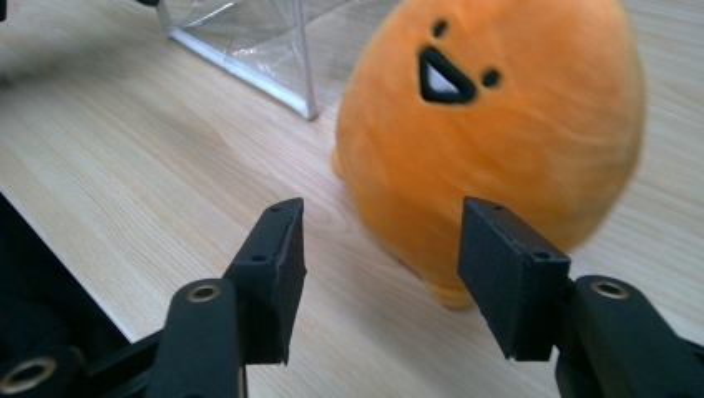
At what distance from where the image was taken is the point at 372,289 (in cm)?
19.1

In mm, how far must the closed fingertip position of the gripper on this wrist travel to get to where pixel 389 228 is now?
47

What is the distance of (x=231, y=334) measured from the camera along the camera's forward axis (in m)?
0.057

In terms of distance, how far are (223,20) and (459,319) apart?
13.96 inches

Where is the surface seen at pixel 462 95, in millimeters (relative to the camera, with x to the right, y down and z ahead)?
(38, -35, 122)

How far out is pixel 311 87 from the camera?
292mm

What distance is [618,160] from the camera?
115 millimetres

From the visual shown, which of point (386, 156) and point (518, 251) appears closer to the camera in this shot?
point (518, 251)

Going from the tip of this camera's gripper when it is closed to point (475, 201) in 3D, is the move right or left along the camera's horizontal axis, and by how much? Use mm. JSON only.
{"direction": "right", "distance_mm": 25}

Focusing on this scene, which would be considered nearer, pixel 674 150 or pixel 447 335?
pixel 447 335

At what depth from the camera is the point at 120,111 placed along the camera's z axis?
0.291m

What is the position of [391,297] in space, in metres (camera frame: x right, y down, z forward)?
(0.021, 0.051, 0.187)

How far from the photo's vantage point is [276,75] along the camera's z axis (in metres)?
0.304

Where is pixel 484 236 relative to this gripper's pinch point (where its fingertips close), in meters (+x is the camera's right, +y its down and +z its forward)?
(0.024, 0.003, -0.024)

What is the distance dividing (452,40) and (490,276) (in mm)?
81

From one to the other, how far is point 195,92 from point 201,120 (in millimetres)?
38

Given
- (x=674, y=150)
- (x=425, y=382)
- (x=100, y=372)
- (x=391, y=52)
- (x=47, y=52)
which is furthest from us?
(x=47, y=52)

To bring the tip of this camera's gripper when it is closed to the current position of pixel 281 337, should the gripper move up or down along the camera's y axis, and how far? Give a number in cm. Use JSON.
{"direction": "down", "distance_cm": 2.2}

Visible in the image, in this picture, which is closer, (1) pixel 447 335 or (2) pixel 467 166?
(2) pixel 467 166

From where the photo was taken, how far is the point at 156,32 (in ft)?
1.180

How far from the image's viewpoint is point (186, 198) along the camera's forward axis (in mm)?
234

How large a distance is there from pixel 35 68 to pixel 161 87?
5.52 inches

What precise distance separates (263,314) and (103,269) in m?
0.185

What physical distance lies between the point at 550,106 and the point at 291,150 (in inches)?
6.94

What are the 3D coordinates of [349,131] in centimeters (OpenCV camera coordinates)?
(-0.1, -3.1, 16.5)

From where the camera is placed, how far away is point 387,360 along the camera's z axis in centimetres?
17.0

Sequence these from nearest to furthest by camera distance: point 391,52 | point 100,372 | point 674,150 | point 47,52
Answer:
point 100,372 → point 391,52 → point 674,150 → point 47,52
